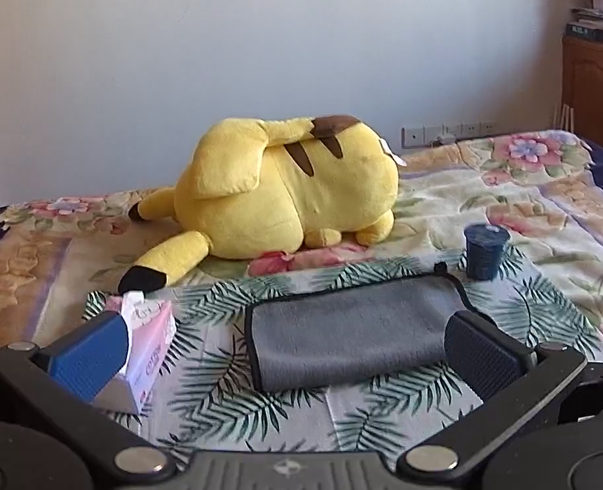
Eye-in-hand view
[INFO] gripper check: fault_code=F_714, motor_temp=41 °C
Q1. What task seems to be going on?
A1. The gripper seems to be about to handle or fold the cloth laid out on the bed.

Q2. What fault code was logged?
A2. F_714

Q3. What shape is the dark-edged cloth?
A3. Roughly rectangular

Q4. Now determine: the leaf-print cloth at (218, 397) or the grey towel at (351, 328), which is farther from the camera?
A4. the grey towel

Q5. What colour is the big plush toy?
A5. The plush toy is mostly yellow.

